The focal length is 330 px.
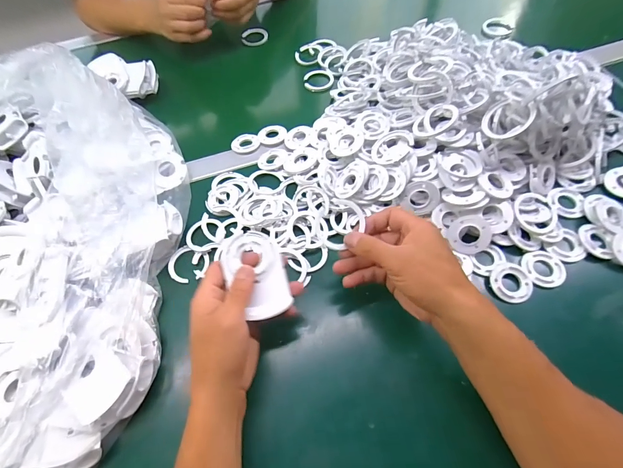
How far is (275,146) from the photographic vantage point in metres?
0.503

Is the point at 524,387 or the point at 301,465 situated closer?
the point at 524,387

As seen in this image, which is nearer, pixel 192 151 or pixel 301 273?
pixel 301 273

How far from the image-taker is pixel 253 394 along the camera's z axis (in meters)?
0.316

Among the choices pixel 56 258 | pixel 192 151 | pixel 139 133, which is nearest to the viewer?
pixel 56 258

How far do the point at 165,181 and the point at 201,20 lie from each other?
313mm

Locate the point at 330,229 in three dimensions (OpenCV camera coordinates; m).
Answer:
(0.022, -0.005, 0.420)

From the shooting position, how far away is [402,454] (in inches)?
12.11

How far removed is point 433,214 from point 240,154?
0.285 metres

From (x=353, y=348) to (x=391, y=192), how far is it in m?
0.186

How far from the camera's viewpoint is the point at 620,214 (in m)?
0.425

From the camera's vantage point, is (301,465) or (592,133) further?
(592,133)

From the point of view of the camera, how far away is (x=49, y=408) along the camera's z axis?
30.0cm

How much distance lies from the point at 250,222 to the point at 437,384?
274 millimetres

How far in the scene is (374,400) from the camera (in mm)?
327

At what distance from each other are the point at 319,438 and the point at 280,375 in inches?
2.67

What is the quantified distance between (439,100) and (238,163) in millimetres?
286

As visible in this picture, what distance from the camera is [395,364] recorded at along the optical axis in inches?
13.75

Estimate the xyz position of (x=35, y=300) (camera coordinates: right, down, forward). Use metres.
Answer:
(-0.299, 0.072, 0.333)

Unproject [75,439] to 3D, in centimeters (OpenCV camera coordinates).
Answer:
(-23.0, 19.9, 29.6)

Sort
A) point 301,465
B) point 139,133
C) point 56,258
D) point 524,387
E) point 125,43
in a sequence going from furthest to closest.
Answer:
point 125,43 > point 139,133 > point 56,258 > point 301,465 > point 524,387

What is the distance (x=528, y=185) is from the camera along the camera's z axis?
439 mm

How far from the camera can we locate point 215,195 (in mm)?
451
